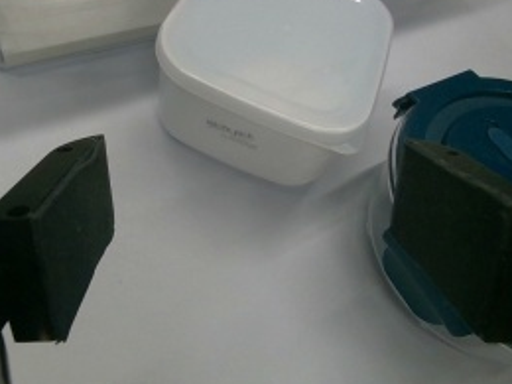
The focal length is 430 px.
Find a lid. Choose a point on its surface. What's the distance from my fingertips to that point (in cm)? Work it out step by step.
Where the fingertips would meet: at (243, 156), depth: about 10.8 cm
Lid: at (274, 32), depth: about 22.2 cm
Forward = object depth - fingertip depth = 22.2 - 10.8 = 11.4 cm
Right of the fingertips: about 2.1 cm
Down from the fingertips: about -7.0 cm
Total distance = sqrt(forward^2 + right^2 + down^2) = sqrt(11.4^2 + 2.1^2 + (-7.0)^2) = 13.5 cm
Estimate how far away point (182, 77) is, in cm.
20.1
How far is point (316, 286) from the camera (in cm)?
22.4
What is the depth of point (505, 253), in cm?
7.5
